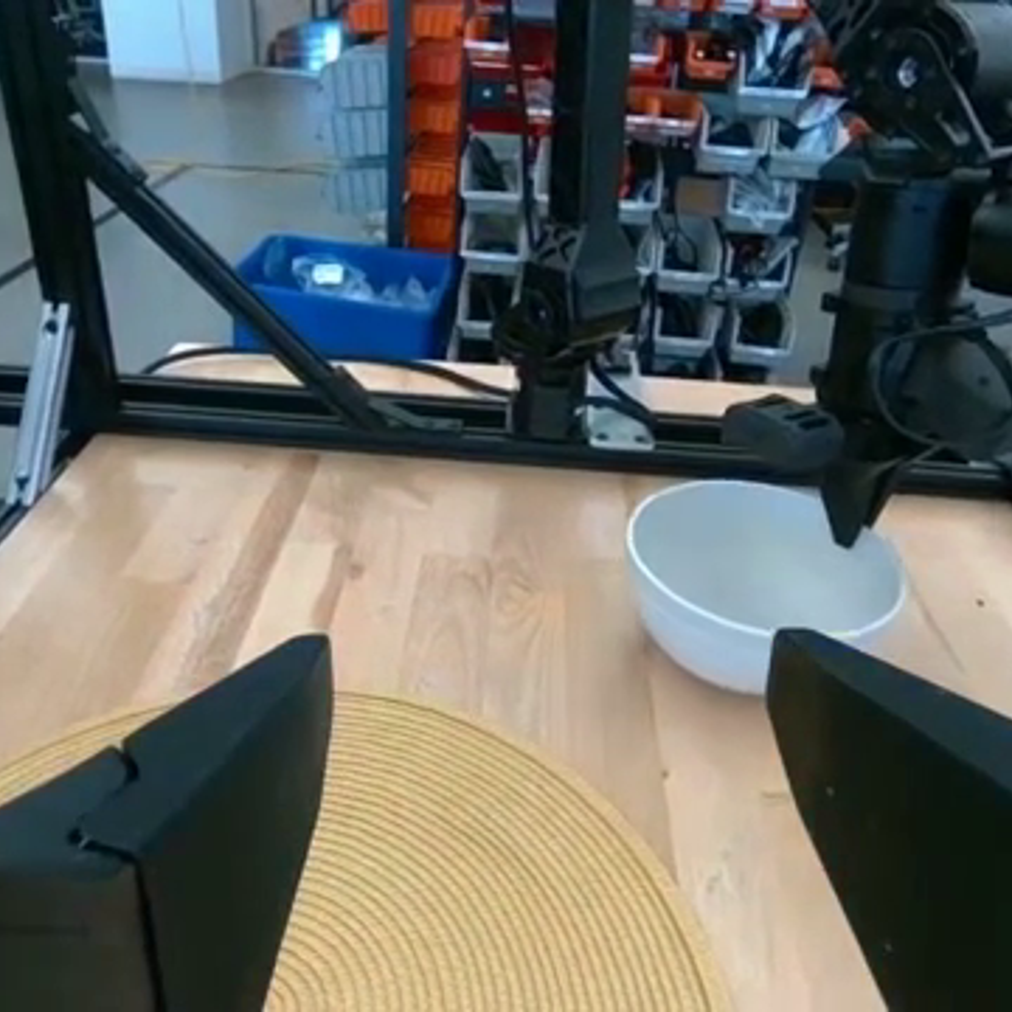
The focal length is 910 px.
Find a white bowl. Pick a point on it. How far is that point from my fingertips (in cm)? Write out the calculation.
Where the fingertips would meet: pixel (548, 667), depth ≈ 10.9 cm
White bowl: pixel (740, 563), depth ≈ 55.5 cm
Ahead = object depth − fingertip depth = 55.5 − 10.9 = 44.6 cm
Right of the fingertips ≈ 16.1 cm
Down from the fingertips ≈ 1.3 cm
Distance = √(ahead² + right² + down²) = √(44.6² + 16.1² + 1.3²) = 47.4 cm
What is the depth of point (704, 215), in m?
2.145
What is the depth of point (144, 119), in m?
5.040
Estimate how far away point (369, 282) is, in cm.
242.8
